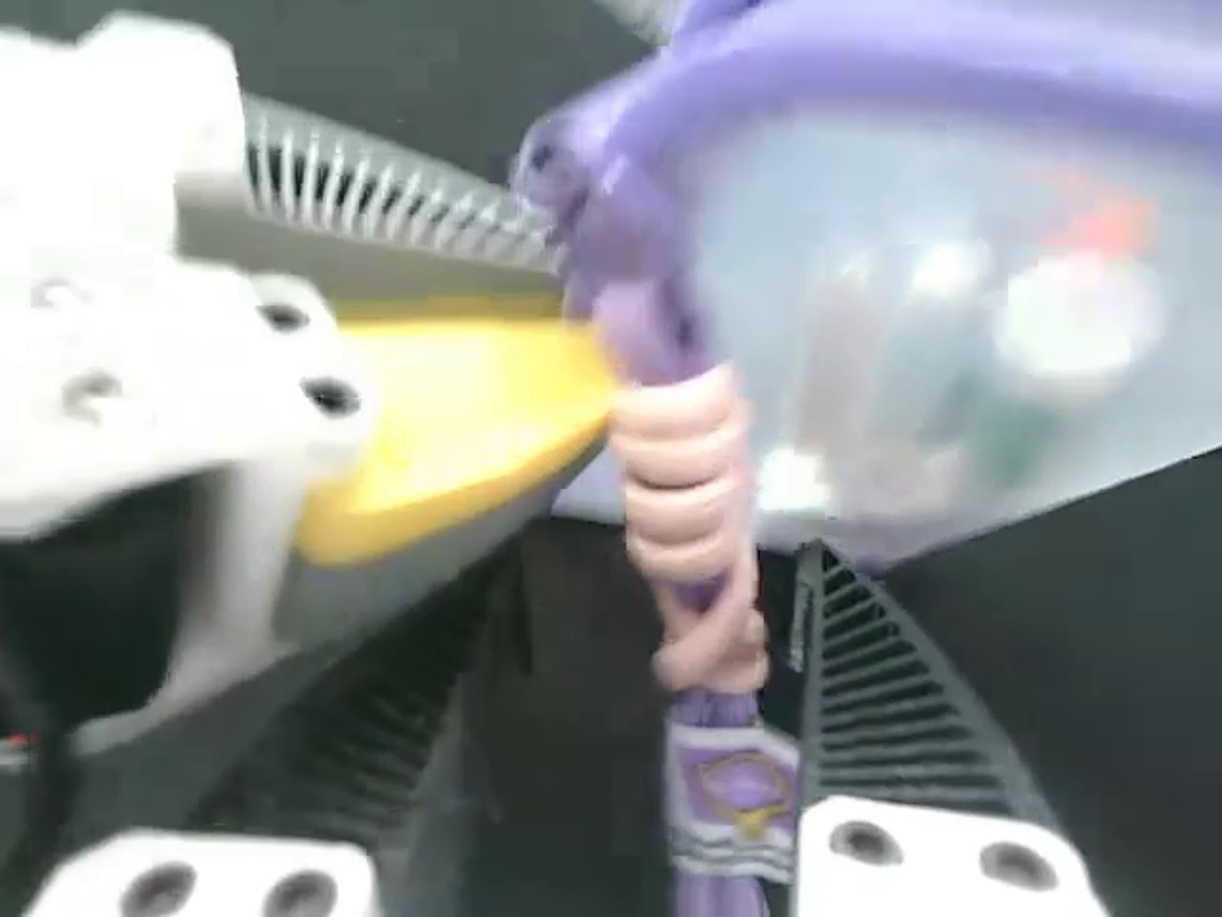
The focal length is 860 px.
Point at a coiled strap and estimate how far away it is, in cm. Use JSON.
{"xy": [676, 434], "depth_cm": 11.0}
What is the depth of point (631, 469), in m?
0.11
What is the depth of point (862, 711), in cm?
9.7
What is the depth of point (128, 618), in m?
0.07
